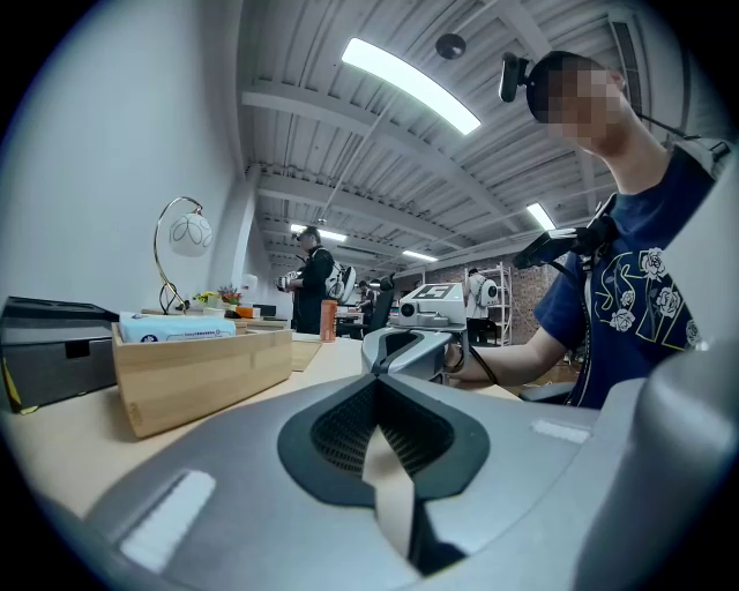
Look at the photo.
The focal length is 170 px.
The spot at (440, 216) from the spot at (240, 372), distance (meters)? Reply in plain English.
From the spot at (440, 216) to the spot at (240, 372) it is 4.130 meters.
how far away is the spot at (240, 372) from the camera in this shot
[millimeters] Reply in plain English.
The spot at (240, 372) sits 169 millimeters from the camera.
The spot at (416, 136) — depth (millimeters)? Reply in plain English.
The spot at (416, 136) lies at roughly 1676 millimeters from the camera.
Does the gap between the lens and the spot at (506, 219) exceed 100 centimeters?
yes
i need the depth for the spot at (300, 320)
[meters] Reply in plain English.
The camera is separated from the spot at (300, 320) by 1.419 meters.
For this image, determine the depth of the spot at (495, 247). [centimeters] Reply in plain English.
The spot at (495, 247) is at a depth of 390.0 centimeters.
